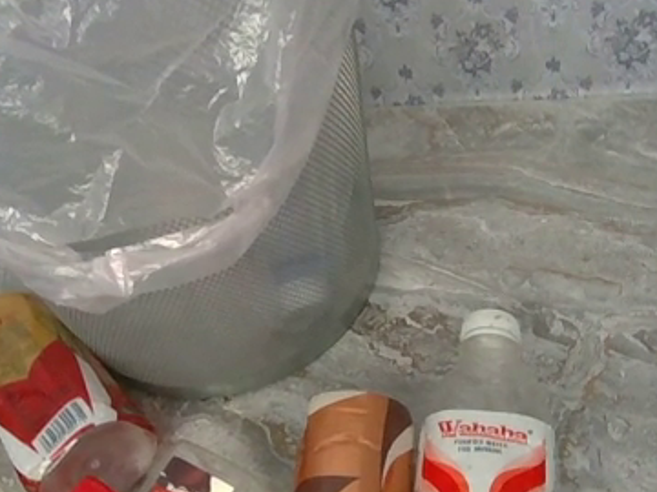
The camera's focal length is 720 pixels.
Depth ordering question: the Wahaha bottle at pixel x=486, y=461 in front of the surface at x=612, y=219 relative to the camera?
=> yes
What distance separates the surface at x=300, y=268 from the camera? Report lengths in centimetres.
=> Close to 37.0 cm.
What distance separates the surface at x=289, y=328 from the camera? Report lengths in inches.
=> That's 15.5 in.
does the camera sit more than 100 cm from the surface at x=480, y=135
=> no
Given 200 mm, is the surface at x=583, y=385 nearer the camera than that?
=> no
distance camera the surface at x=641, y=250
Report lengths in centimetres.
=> Maybe 44.5 cm.
